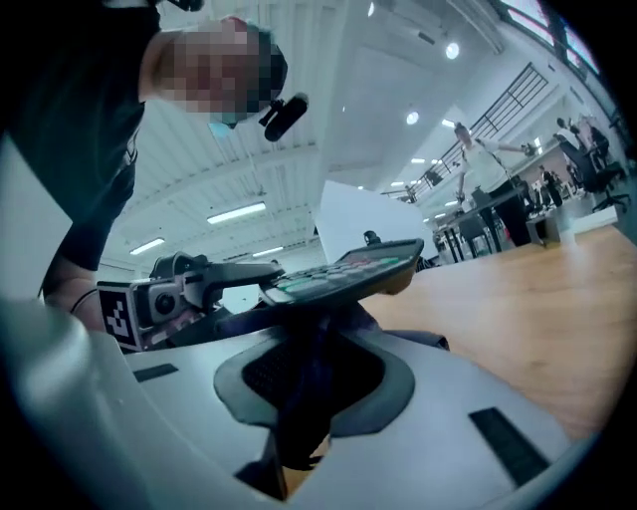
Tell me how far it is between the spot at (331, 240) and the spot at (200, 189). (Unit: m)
Between the spot at (331, 240) and the spot at (200, 189), the distance is 2.95 metres.
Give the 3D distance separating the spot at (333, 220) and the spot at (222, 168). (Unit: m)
The distance from the spot at (333, 220) to the spot at (222, 168) is 2.73 metres.
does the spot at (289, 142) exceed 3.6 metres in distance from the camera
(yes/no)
No.
